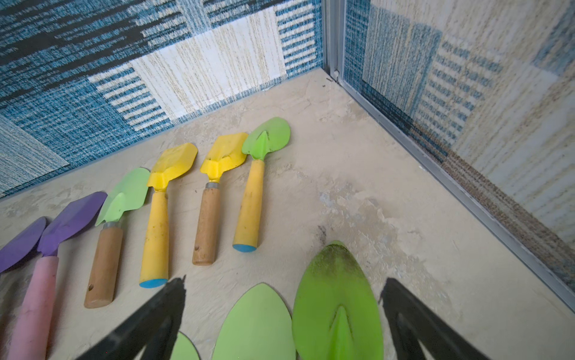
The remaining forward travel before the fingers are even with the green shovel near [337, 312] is 0.035 m.
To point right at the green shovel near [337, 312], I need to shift 0.041 m right and 0.069 m down.
